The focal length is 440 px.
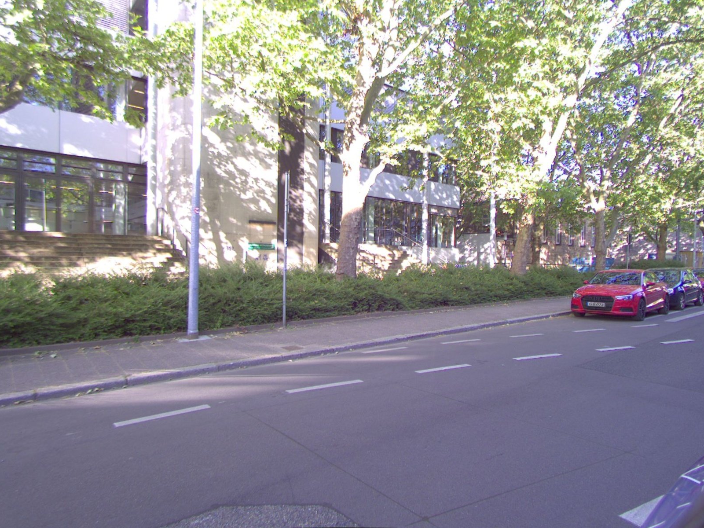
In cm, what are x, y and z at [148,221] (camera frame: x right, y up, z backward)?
(-754, 153, -1603)

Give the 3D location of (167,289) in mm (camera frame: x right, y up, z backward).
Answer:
(-3708, -495, -8696)

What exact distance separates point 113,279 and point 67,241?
681 cm

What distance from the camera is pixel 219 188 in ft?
55.0

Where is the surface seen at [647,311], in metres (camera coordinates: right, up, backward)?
(8.14, -1.26, -12.20)

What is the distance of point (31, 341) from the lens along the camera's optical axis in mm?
6646

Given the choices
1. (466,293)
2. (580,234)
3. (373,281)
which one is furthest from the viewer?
(580,234)

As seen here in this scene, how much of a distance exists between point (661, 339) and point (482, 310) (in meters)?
4.72

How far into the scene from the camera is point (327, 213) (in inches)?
843

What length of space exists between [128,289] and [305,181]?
11932 millimetres

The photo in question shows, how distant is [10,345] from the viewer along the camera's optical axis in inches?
254

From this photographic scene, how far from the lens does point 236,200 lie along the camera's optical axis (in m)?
17.2

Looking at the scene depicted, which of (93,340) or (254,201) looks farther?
(254,201)

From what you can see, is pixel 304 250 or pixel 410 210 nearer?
pixel 304 250

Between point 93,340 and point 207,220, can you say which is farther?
point 207,220

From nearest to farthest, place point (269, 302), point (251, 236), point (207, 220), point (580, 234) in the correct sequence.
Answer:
point (269, 302), point (207, 220), point (251, 236), point (580, 234)

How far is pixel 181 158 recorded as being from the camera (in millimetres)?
16380

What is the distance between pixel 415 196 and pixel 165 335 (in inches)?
1005

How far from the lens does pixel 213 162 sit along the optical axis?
1660 cm

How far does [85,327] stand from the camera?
716cm

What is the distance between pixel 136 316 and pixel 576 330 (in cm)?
925

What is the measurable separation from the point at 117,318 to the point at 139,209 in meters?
15.8

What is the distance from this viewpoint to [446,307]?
13.0 m
